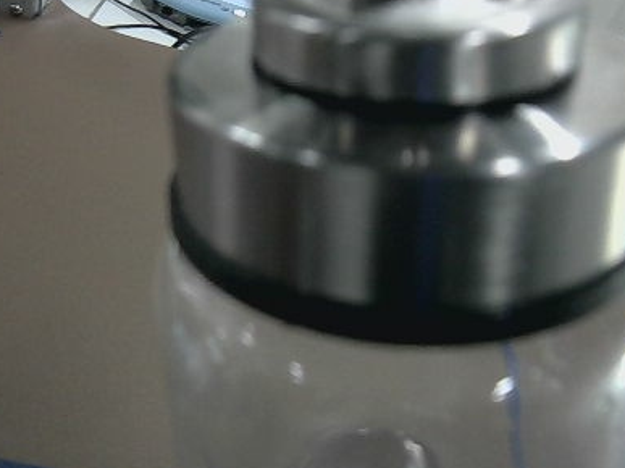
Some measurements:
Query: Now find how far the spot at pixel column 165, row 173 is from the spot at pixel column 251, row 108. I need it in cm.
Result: 16.5 cm
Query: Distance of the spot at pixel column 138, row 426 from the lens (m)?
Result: 0.338 m
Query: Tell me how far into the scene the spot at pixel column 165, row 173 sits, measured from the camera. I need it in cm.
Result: 48.5 cm
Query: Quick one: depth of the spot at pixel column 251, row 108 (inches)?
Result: 13.2 in
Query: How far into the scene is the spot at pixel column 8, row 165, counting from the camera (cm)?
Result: 44.9 cm
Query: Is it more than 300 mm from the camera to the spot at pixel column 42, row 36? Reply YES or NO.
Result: YES
